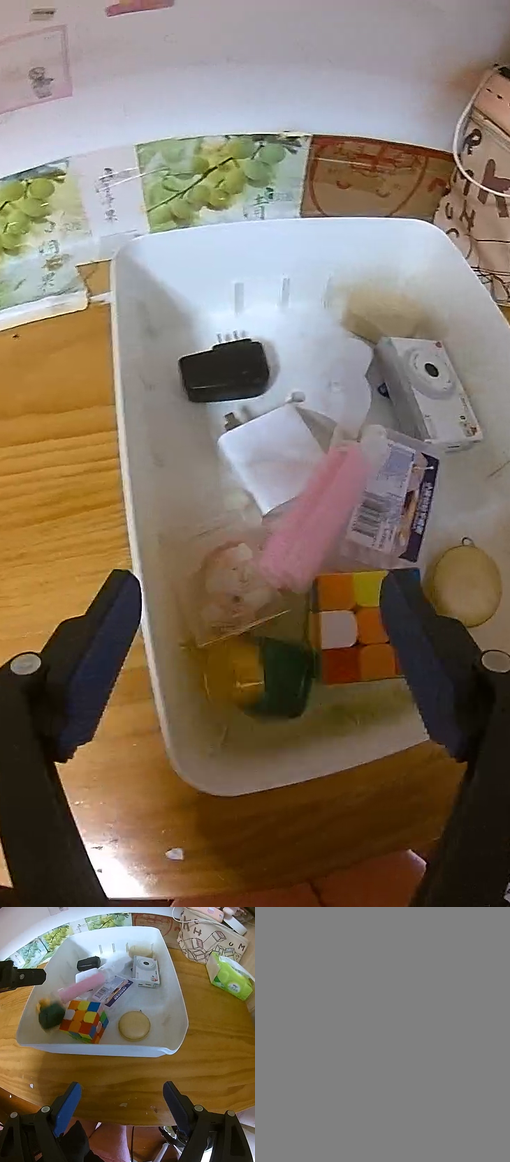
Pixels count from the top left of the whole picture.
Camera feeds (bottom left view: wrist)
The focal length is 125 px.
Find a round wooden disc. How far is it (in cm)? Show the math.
Location: (133, 1025)
Edge pixels: (118, 1026), (150, 1026)
Size in pixels = 150 − 118 = 32 px
True size ≈ 5.4 cm
Depth = focal length × true size / size in pixels = 125 × 5.4 / 32 = 21.1 cm
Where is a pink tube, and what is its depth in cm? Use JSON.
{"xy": [84, 987], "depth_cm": 18.8}
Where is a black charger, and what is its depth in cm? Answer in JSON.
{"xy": [88, 963], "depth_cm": 24.7}
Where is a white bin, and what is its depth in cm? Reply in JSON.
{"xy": [178, 987], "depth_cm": 13.9}
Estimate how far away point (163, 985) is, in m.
0.213
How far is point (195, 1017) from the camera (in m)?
0.218
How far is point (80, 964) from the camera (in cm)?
25.0
